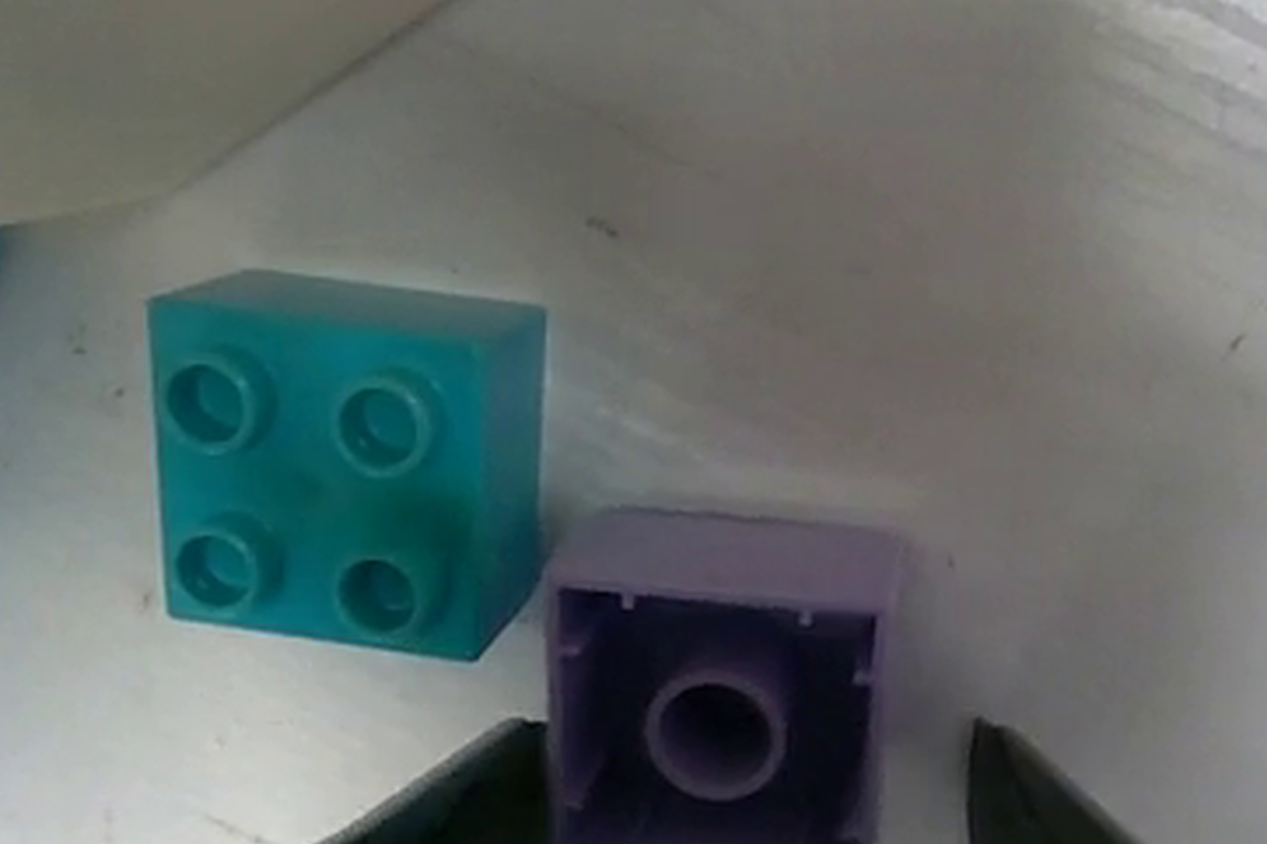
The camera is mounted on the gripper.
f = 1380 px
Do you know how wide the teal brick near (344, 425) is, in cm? Approximately 3.5 cm.
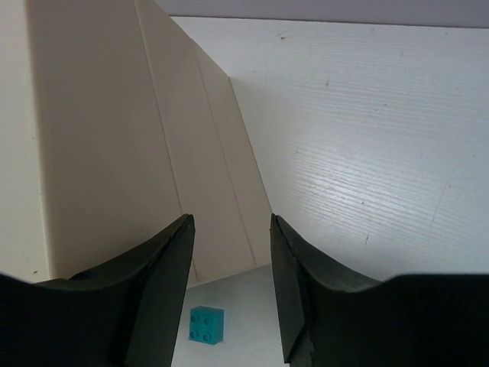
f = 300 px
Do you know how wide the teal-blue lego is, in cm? Approximately 3.6 cm.
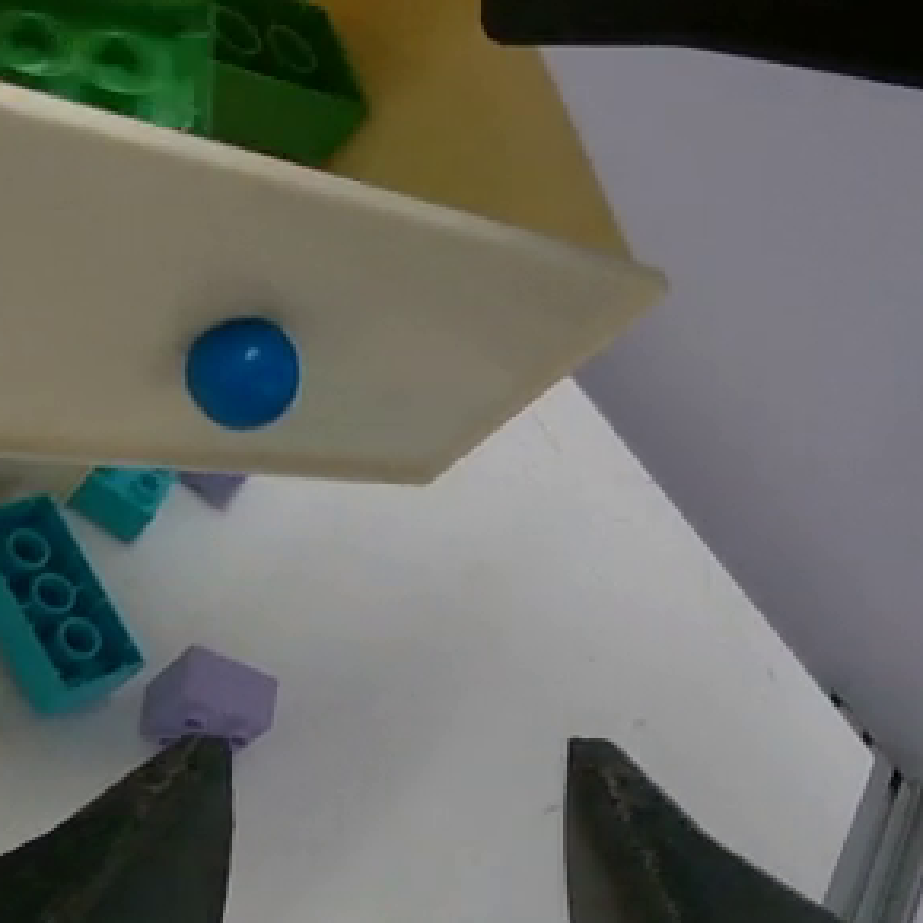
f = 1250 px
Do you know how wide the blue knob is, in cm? Approximately 1.8 cm.
